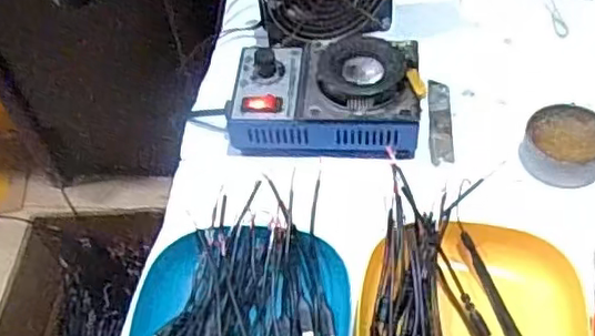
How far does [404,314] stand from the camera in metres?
0.448

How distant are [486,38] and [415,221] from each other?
9.79 inches

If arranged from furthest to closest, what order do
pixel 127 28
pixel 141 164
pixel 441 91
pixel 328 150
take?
pixel 141 164, pixel 127 28, pixel 441 91, pixel 328 150

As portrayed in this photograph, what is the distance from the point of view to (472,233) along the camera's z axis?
0.477 meters

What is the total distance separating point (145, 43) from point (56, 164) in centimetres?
38.4

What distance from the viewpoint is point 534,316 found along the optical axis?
0.444 m

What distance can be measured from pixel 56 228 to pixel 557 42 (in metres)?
0.621

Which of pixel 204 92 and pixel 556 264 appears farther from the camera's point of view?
pixel 204 92

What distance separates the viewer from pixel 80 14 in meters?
0.844

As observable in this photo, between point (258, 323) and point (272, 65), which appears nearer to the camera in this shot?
point (258, 323)

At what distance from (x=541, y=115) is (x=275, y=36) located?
0.247 meters

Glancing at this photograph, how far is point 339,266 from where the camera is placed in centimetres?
46.7

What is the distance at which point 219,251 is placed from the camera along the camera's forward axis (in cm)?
47.7

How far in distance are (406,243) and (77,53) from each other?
0.597 meters

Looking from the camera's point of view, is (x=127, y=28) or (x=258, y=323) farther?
(x=127, y=28)

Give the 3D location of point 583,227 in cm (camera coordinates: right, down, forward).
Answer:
(20.8, 4.4, 50.7)

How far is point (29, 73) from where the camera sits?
1.023 m

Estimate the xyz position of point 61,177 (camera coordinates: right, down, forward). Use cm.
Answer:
(-40.8, 1.7, 120.2)

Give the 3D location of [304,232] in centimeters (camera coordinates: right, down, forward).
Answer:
(0.5, 4.4, 47.8)

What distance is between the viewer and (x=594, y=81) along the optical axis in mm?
595

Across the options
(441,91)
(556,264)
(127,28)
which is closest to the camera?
(556,264)

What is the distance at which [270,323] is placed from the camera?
1.492 feet

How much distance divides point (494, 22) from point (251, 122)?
26.8 centimetres
